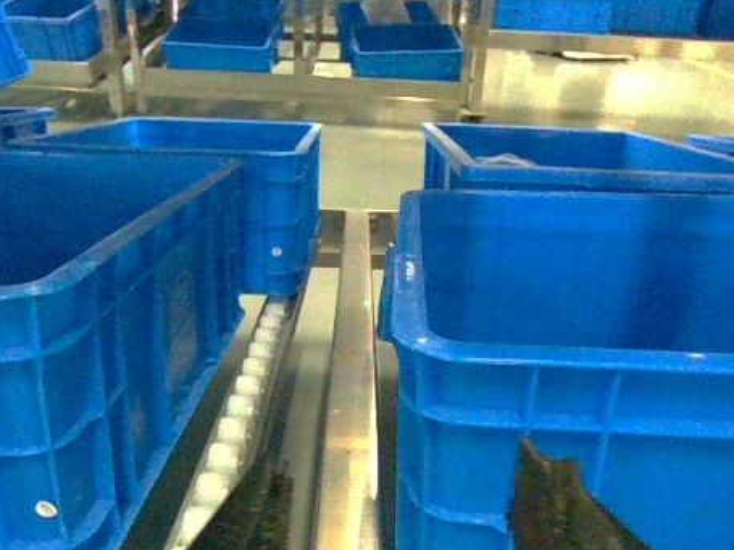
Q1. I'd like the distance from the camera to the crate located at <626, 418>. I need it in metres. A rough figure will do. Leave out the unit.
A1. 0.24

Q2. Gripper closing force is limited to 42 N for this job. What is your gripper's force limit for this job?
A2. 42 N

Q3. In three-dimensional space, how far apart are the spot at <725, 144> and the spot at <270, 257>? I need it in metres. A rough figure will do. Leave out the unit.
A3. 0.70

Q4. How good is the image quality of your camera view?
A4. It is grainy and a little soft, but the main objects are still clear.

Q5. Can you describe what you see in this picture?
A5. Large blue plastic bins stand in rows on either side of a metal rail and a strip of white rollers, with more blue bins on racks behind them.

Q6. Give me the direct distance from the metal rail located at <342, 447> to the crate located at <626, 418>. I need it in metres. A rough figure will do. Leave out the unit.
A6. 0.24

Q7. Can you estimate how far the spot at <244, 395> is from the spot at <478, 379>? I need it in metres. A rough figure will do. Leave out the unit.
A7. 0.34

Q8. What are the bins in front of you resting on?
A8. A metal rack with rollers

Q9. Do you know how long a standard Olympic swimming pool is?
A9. 50 metres

